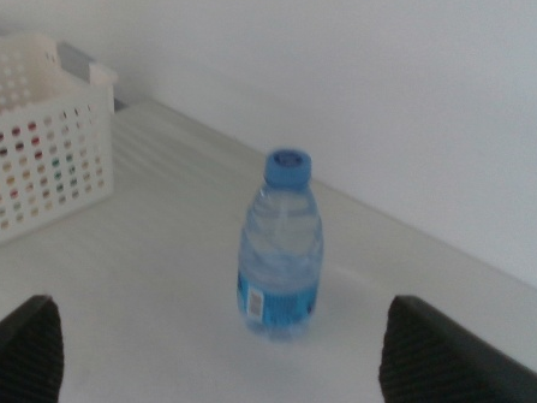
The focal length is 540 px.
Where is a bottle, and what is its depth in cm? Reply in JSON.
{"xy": [273, 262], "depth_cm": 38.8}
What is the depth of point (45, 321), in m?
0.105
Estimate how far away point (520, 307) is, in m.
0.475
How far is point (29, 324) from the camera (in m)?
0.099
